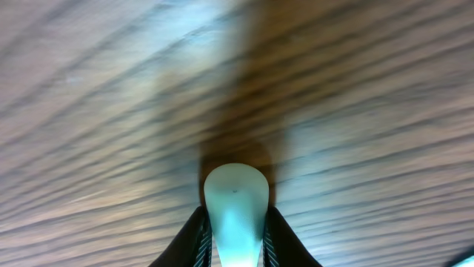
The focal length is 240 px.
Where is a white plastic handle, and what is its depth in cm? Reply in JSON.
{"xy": [235, 185], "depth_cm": 7.8}
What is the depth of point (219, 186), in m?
0.080
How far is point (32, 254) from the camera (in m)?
0.123
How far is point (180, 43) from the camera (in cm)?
6.4
